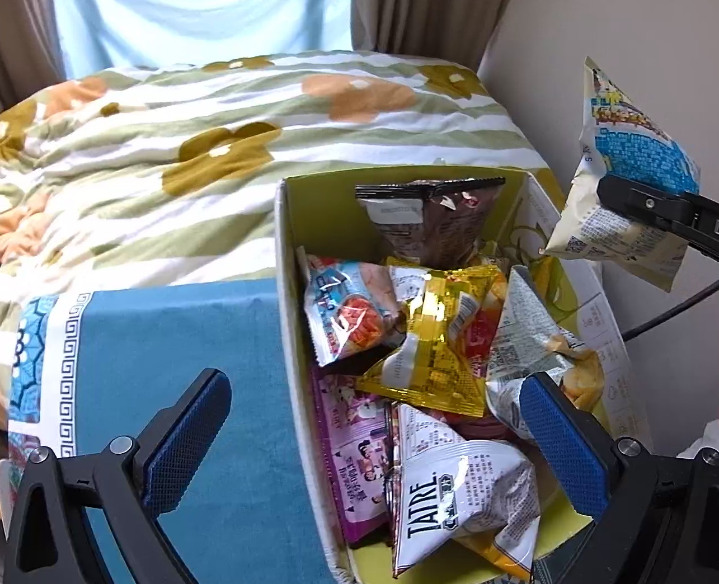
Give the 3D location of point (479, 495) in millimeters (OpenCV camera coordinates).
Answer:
(58, 103, 142)

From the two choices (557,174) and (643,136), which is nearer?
(643,136)

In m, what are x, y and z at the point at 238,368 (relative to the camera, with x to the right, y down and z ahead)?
(-0.120, 0.076, 0.320)

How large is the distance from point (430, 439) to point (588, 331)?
0.603 feet

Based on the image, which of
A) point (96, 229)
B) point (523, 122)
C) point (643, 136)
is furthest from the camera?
point (523, 122)

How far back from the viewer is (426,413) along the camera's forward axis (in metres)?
0.216

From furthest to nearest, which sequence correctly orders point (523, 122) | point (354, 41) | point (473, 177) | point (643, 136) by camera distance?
point (354, 41) > point (523, 122) > point (473, 177) > point (643, 136)

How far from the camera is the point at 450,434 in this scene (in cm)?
18.1

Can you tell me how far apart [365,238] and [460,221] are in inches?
3.52

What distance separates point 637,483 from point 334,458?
210mm

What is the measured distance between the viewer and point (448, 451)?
0.168 m

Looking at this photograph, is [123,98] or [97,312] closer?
[97,312]

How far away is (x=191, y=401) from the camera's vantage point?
0.089m

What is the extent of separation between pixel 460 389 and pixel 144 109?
1033 millimetres

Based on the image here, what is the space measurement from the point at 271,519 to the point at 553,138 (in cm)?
115.9

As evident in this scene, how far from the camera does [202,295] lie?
36.3cm

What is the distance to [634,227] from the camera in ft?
0.453

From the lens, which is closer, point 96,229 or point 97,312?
point 97,312

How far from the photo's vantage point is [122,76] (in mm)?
805

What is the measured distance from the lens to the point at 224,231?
0.591 meters

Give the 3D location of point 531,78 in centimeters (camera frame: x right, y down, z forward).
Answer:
(58.1, -72.4, 89.5)

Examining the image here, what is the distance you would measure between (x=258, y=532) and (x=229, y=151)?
71.6cm

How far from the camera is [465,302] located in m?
0.230
